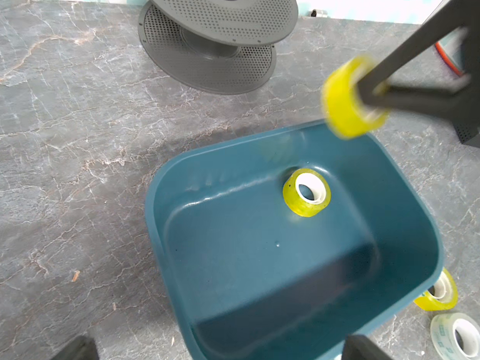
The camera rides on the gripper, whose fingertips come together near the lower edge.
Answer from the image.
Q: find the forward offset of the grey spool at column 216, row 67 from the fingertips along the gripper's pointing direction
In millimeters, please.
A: Something like 321 mm.
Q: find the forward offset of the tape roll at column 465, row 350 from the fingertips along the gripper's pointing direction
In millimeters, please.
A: Something like 109 mm.
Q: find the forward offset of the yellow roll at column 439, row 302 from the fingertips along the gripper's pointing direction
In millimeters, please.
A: Something like 131 mm.
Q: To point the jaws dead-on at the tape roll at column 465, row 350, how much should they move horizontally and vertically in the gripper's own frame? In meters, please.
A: The sideways and vertical offset from the gripper's axis to the tape roll at column 465, row 350 is 0.253 m right and 0.153 m down.
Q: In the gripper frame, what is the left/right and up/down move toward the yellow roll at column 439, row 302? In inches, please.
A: Move 9.0 in right and 4.5 in down.
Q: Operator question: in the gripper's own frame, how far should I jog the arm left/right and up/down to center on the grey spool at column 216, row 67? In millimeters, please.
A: The gripper should go 1 mm right and 86 mm up.
